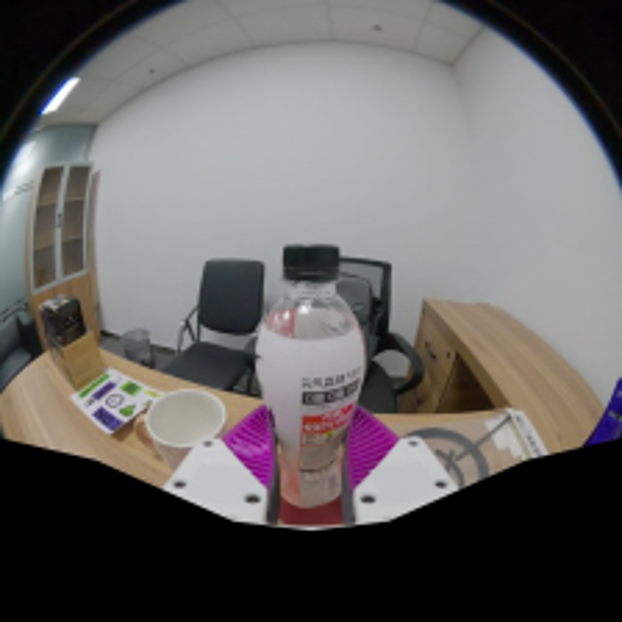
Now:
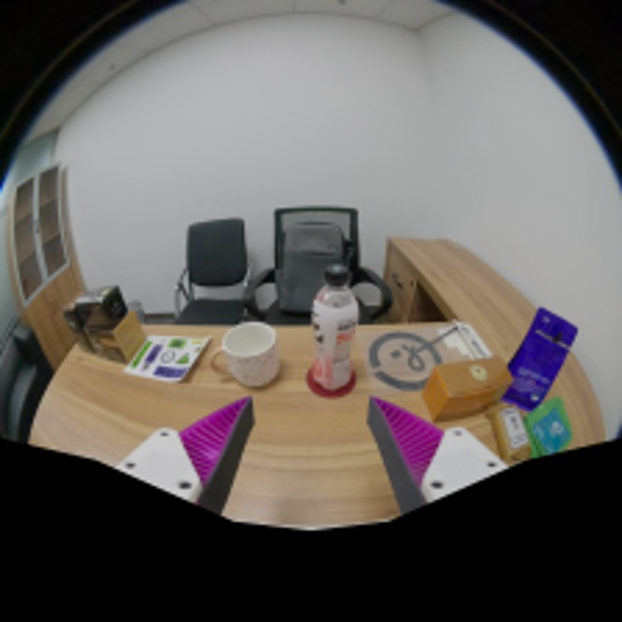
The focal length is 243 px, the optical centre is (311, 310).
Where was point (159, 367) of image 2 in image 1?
[101, 409]
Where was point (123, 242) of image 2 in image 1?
[141, 266]
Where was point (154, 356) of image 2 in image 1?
[102, 394]
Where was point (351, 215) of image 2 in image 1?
[383, 269]
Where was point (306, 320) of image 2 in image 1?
hidden
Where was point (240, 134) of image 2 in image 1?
[271, 170]
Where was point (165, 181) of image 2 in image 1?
[190, 210]
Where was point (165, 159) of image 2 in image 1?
[193, 186]
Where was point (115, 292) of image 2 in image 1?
[75, 306]
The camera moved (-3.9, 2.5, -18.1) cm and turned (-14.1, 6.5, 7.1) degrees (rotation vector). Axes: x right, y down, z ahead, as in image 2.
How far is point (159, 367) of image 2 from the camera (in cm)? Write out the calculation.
In image 1: (101, 409)
Lens distortion: too large to triangulate
Estimated depth ≈ 43.5 cm
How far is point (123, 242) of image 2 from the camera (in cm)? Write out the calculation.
In image 1: (141, 266)
Lens distortion: too large to triangulate
Estimated depth ≈ 147.0 cm
